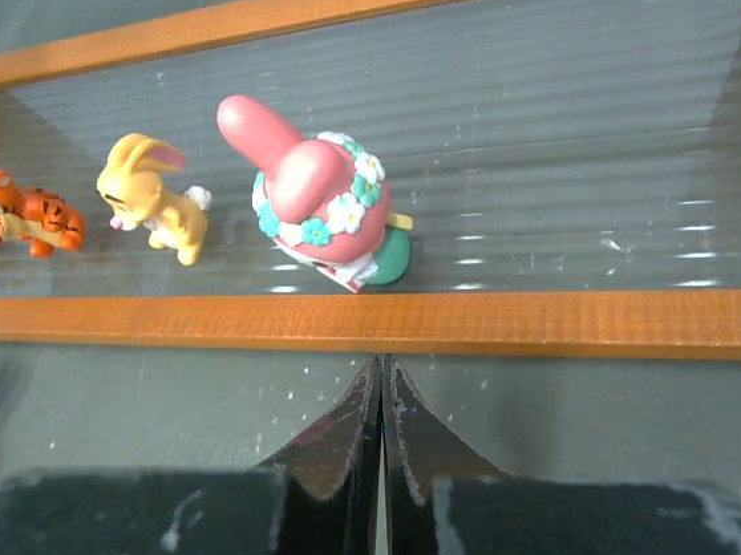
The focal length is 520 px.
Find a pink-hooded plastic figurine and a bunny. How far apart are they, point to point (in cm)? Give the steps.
Pink-hooded plastic figurine: at (322, 198), depth ~ 14.7 cm
Bunny: at (129, 182), depth ~ 19.7 cm
Offset in the image plane ~ 8.2 cm
Depth offset = 19.7 - 14.7 = 5.0 cm
Distance = sqrt(offset in the image plane**2 + depth offset**2) = sqrt(8.2**2 + 5.0**2) = 9.6 cm
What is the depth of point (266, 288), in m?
0.226
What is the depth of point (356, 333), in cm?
18.1
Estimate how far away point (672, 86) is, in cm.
20.5
